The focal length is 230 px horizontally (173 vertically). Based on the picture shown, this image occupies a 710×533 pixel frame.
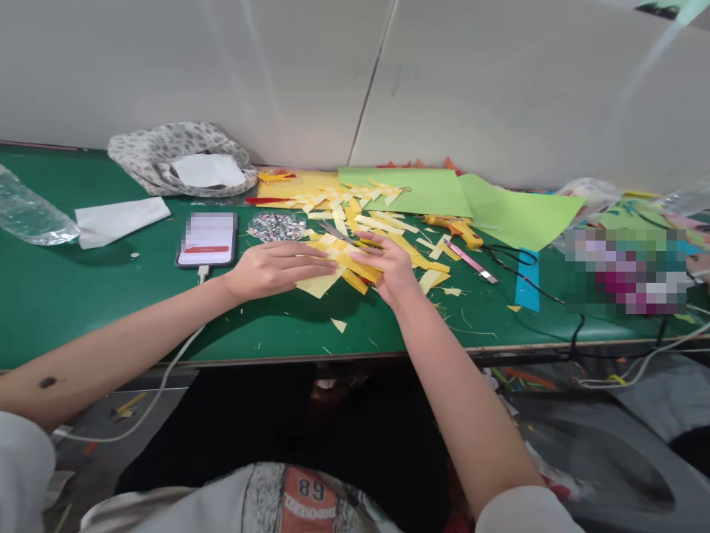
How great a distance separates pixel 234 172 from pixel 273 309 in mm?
382

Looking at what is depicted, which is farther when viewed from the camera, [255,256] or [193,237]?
[193,237]

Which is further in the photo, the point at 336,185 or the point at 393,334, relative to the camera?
the point at 336,185

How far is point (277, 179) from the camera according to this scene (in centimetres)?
52.0

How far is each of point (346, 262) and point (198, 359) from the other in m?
0.223

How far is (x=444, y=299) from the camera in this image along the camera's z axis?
37.4 cm

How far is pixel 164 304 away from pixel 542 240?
2.296 ft

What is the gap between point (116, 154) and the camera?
1.249 ft

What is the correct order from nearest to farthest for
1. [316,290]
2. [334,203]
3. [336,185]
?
[316,290]
[334,203]
[336,185]

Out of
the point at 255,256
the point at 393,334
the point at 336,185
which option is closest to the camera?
the point at 255,256

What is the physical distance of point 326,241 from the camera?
0.300 meters

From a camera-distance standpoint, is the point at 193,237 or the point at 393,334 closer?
the point at 393,334

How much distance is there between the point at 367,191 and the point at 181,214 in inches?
15.21

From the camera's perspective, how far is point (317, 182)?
1.780ft

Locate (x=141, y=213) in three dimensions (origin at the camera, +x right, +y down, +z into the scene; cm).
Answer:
(-36.9, -12.2, 36.3)

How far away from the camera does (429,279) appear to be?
39.2cm

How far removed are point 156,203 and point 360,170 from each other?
18.38 inches

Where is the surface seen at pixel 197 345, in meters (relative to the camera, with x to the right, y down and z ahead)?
(-0.178, 0.117, 0.245)

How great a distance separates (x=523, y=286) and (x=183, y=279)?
0.548 m

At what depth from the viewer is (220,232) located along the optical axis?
0.364 m

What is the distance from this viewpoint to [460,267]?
43.8 cm

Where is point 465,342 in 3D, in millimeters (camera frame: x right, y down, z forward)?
(148, 135, 332)

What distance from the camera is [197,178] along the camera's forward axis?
395mm
